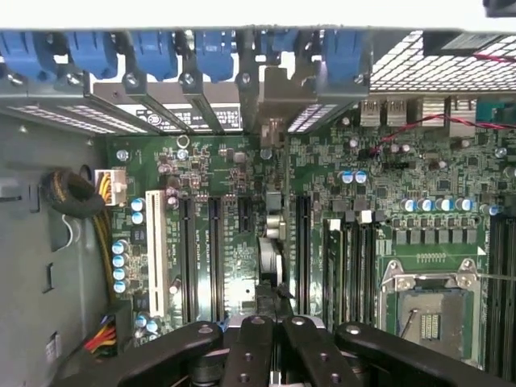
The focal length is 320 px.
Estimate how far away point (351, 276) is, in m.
0.229
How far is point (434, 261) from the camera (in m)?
0.231
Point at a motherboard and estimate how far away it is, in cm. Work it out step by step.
Position in the image: (389, 226)
Edge pixels: (112, 216), (501, 242)
Size in pixels = √((501 - 112)² + (242 - 216)²) = 390 px
Physical size ≈ 28.1 cm
Depth = focal length × physical size / size in pixels = 320 × 28.1 / 390 = 23.1 cm
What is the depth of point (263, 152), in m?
0.223
